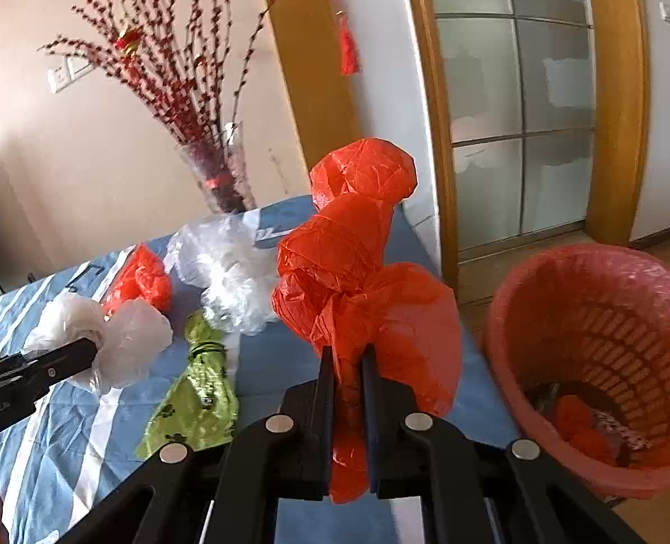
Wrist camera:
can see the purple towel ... No
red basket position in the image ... x=617, y=353
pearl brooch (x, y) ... No pearl brooch in this image
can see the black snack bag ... No
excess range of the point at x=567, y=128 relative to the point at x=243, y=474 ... 1110 millimeters
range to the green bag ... 258 millimeters
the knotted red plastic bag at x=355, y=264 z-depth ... 123 millimeters
